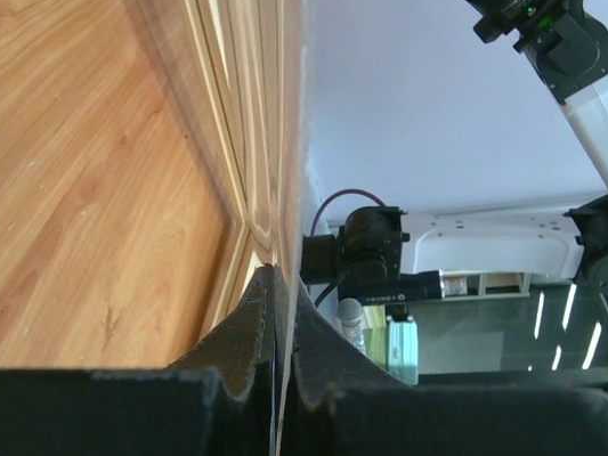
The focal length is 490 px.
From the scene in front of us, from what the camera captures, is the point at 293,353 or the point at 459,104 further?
the point at 459,104

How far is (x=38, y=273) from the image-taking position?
8.46 inches

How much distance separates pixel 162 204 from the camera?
13.12 inches

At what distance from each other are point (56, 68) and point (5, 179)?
71mm

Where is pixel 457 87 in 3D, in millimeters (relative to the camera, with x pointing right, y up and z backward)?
(244, 225, -791)

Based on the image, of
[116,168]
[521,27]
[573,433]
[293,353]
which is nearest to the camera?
[573,433]

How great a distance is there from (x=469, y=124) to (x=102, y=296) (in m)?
0.731

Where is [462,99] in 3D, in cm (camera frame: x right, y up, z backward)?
(25.6, 20.9, -80.6)

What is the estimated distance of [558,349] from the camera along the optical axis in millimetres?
4443

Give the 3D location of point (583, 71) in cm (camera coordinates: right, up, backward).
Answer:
(23.3, 13.1, -41.6)

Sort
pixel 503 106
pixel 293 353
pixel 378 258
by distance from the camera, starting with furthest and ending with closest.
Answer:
pixel 503 106
pixel 378 258
pixel 293 353

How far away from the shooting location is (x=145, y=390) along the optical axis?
0.033 meters

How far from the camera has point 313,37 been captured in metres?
0.741

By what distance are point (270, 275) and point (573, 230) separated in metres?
0.510

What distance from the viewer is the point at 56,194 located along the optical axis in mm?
231

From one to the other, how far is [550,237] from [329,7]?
43.4 centimetres

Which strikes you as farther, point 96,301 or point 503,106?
point 503,106

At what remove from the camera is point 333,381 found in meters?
0.071

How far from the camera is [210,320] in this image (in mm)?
365

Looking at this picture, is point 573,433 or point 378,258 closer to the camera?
point 573,433

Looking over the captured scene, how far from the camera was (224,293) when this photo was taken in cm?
38.9

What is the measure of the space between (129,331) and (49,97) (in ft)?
0.442

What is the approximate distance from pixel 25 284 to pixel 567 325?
16.504ft
